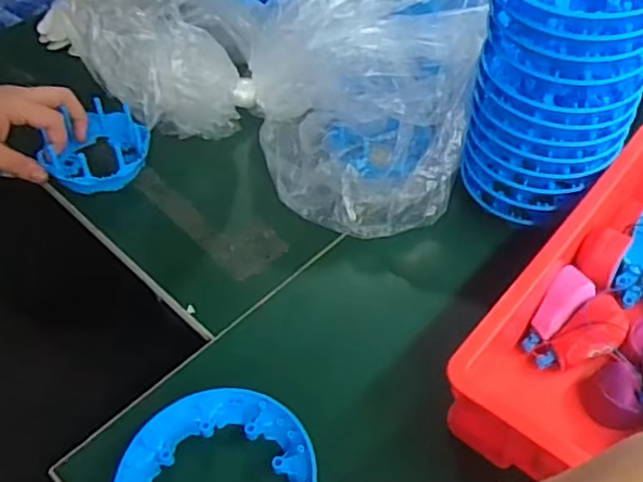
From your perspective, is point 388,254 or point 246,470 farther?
point 388,254

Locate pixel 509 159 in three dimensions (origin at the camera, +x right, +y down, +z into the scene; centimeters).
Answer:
(16.5, -7.1, 55.5)

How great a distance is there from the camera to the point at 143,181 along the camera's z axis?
674 millimetres

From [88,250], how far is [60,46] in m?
0.346

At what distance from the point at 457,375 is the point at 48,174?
1.428 ft

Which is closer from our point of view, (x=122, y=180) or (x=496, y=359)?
(x=496, y=359)

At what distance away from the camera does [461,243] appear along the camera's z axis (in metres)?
0.609

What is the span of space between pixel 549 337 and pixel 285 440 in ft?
0.720

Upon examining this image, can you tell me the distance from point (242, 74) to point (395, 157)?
0.685 ft

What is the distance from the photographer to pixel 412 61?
0.634m

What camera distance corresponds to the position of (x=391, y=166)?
611mm

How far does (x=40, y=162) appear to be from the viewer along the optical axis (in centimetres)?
63.6

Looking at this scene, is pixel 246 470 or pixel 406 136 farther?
pixel 406 136

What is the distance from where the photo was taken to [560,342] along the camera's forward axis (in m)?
0.488

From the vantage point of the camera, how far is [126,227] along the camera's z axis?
25.19 inches

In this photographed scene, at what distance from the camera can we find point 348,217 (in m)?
0.611

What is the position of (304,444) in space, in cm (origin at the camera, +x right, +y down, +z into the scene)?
(-1.1, 14.5, 46.2)

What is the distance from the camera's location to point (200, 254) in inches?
24.27

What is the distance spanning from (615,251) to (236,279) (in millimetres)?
328

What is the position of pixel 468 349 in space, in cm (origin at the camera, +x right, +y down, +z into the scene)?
(10.1, 7.3, 43.5)

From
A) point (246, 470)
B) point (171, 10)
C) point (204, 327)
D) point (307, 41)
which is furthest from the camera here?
point (171, 10)

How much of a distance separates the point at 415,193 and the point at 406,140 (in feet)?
0.196

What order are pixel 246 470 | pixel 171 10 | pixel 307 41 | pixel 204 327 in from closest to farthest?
1. pixel 246 470
2. pixel 204 327
3. pixel 307 41
4. pixel 171 10
